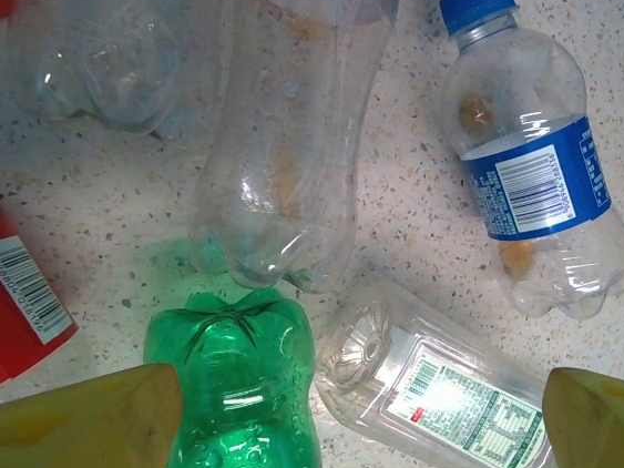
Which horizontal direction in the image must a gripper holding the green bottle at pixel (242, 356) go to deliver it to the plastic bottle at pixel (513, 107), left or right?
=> right
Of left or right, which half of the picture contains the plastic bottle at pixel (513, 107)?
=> right
